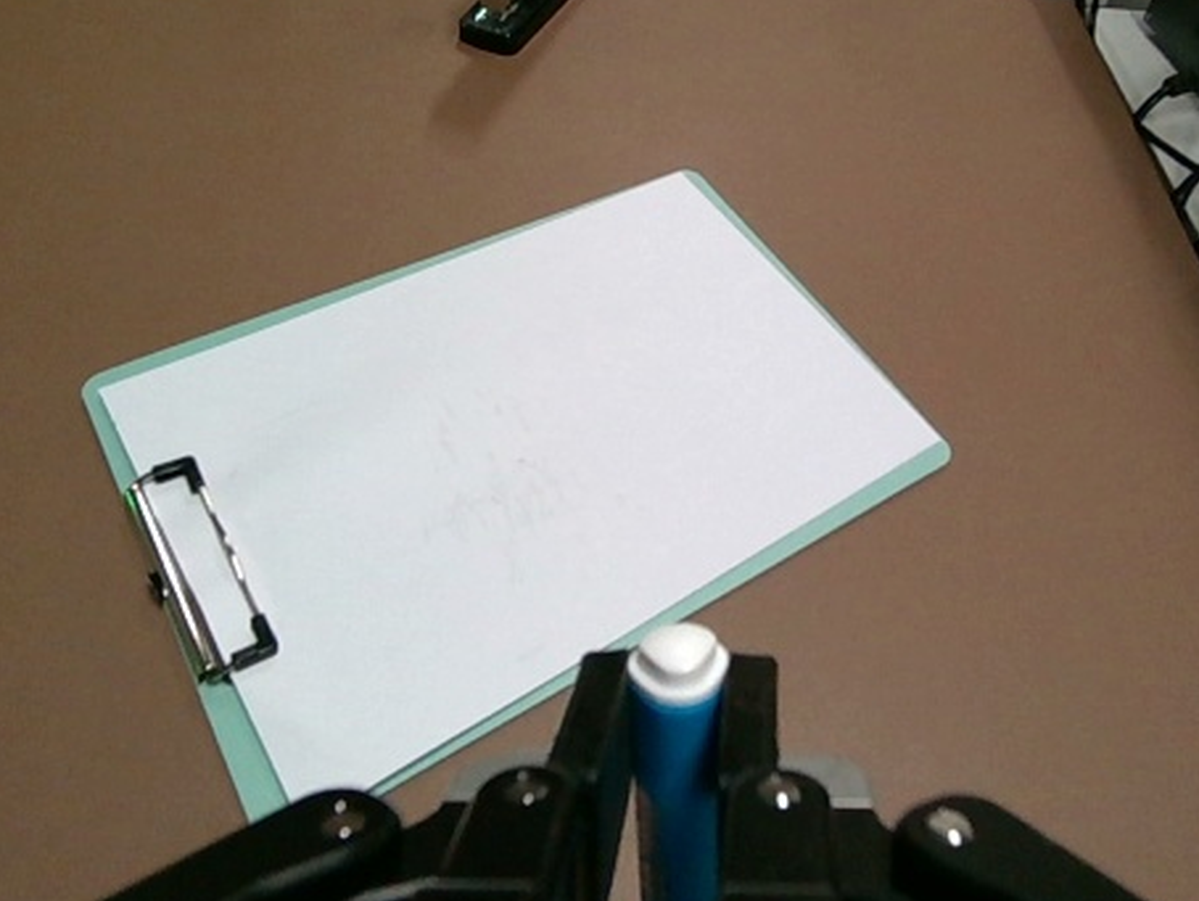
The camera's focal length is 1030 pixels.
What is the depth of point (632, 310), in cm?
49.3
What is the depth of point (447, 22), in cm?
62.4
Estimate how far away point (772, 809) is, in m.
0.115
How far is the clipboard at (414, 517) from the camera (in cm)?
42.8
